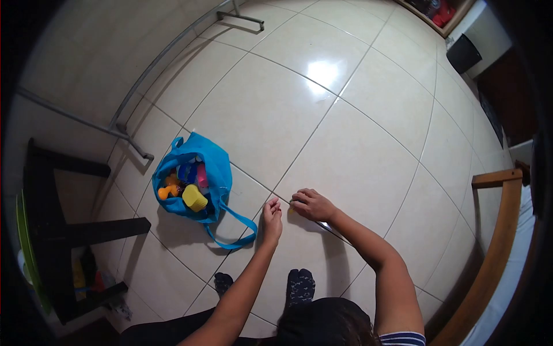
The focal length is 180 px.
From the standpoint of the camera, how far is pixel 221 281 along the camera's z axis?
464 mm

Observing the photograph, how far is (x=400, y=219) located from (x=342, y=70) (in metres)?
0.58

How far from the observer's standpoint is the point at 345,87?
549mm

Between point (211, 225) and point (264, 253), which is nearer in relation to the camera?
point (264, 253)

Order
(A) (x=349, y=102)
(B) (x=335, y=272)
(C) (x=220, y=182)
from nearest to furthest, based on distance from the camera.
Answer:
(C) (x=220, y=182) → (B) (x=335, y=272) → (A) (x=349, y=102)

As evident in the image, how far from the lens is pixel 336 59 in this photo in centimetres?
56.6

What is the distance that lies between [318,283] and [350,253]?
14.2cm

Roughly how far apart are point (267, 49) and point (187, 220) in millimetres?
716

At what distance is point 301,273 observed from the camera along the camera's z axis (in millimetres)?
478

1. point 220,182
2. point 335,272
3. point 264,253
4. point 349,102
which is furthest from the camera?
point 349,102

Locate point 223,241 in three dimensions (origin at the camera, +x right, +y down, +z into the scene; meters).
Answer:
(-0.161, 0.210, 0.523)

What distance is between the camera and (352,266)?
1.590 feet

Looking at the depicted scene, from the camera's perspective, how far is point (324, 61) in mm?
570

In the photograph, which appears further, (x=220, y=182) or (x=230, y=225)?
(x=230, y=225)

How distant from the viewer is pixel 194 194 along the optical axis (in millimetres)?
416

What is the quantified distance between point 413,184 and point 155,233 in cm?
97.0

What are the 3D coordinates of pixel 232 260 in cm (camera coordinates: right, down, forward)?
(-13.3, 26.7, 50.2)

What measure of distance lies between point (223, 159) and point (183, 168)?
0.12m

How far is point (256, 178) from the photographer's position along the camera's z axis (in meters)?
0.54

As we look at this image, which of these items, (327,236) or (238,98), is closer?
(327,236)

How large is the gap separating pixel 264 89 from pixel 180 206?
462 mm

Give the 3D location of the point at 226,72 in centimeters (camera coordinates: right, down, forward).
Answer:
(-18.7, -39.8, 58.4)

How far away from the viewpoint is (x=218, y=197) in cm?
43.1
